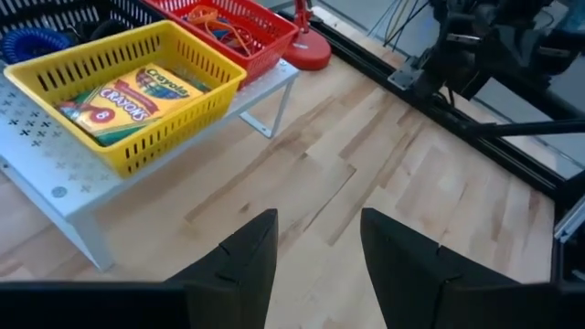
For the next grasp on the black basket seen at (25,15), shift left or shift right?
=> It's left for the black basket seen at (25,15).
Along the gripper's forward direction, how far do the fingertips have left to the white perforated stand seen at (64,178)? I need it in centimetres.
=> 12.1 cm.
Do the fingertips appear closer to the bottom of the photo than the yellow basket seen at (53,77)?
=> Yes.
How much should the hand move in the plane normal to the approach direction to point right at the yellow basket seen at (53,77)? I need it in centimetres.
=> The in-plane displacement from the gripper axis to the yellow basket seen at (53,77) amounts to 21.0 cm to the left and 4.3 cm up.
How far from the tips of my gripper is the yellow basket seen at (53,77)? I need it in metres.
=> I estimate 0.264 m.
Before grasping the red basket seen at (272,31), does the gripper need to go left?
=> Yes
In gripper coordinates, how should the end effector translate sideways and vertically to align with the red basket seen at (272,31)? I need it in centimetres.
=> To center the red basket seen at (272,31) on the tool axis, the gripper moves 4.0 cm to the left and 9.0 cm up.
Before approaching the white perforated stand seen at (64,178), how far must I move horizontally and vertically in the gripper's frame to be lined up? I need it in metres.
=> Move 0.196 m to the left and 0.034 m down.
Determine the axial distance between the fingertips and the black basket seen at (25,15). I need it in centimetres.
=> 23.0 cm in the pointing direction.
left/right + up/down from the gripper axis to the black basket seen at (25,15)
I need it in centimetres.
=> To line the gripper up with the black basket seen at (25,15) in its own frame, it should move 28.0 cm to the left and 9.8 cm up.
